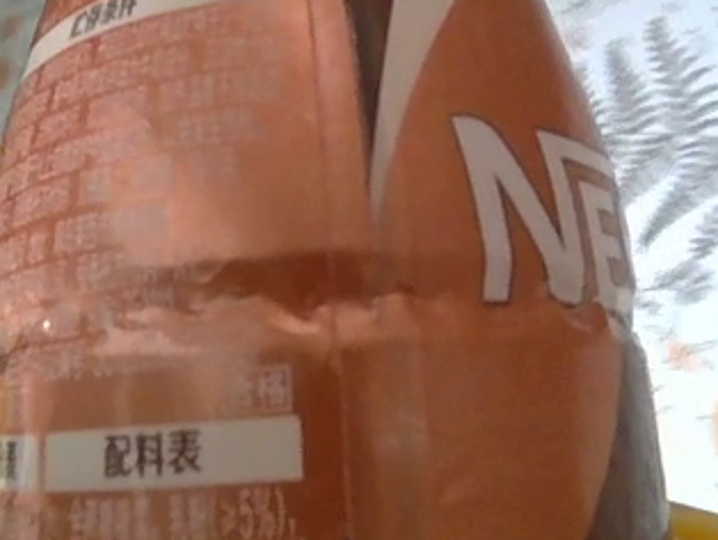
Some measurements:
[request] the depth at the label seen at (321, 245) in cm? Tell me briefly.
[reply] 5.8 centimetres from the camera.
[request] Find the depth of the surface at (639, 85). Report lengths in cm. Tell me briefly.
[reply] Depth: 38.2 centimetres.
[request] Report the depth value at the surface at (383, 175). Report lengths in cm. Answer in a sentence.
[reply] The camera is 6.0 centimetres from the surface at (383, 175).
[request] How much distance lies between the surface at (499, 188) and the label seen at (321, 245), point to point in cm? Answer in a sentence.
[reply] It comes to 1.4 centimetres.
[request] the surface at (520, 387) or the surface at (661, 172) nearer to camera
Answer in a sentence.
[reply] The surface at (520, 387) is closer.
[request] If you measured straight from the surface at (383, 175) to the surface at (549, 275) with a ruler, what would you get in cm? Tell me briefly.
[reply] About 1.4 centimetres, straight-line.
